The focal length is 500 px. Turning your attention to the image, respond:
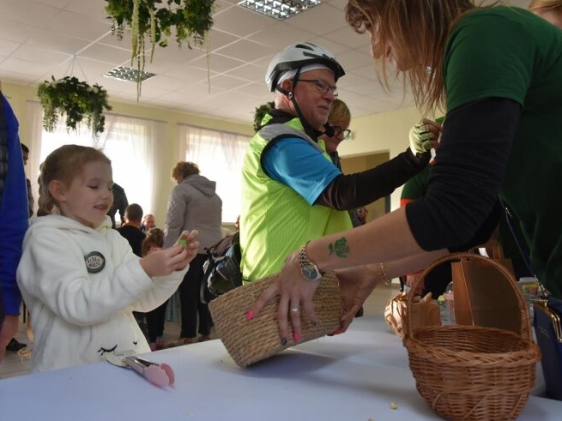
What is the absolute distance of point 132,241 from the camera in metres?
4.64

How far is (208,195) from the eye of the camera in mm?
4487

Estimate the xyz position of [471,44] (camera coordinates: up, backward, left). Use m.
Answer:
(0.25, -0.75, -0.28)

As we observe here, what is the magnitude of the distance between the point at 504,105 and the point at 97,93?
5.64 meters

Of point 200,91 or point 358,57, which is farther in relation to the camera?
point 200,91

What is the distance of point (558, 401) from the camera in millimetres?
822

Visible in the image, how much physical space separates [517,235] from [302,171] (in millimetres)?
609

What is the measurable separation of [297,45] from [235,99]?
21.8 ft

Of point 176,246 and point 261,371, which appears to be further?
point 176,246

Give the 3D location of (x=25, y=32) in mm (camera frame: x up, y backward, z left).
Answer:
(1990, -5528, 2852)

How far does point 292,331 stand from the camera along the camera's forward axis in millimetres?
1015

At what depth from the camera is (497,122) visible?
2.39 feet

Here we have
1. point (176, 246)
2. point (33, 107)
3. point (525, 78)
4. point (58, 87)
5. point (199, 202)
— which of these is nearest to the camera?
point (525, 78)

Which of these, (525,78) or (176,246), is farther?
(176,246)

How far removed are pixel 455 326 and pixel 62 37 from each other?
5902 mm

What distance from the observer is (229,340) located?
1.05 meters

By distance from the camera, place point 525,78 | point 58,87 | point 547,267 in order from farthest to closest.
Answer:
point 58,87, point 547,267, point 525,78

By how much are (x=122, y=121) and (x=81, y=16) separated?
3541 millimetres

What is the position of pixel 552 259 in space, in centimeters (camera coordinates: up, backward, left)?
(-9, -89, -47)

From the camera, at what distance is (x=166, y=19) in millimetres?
3284

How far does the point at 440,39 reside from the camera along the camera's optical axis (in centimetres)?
90

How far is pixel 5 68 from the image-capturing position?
6720 mm

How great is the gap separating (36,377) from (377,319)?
1.15 m
